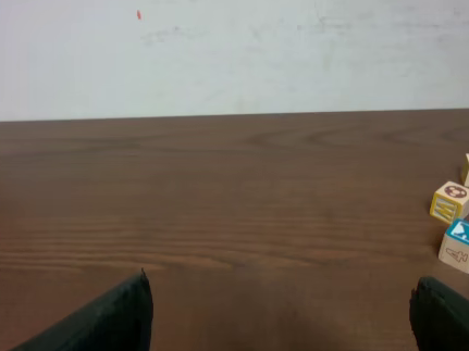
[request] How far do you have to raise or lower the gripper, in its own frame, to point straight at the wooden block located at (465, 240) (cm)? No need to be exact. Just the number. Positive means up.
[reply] -11
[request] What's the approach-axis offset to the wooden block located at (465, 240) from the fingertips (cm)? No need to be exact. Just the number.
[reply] 17
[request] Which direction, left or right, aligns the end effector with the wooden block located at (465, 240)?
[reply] right
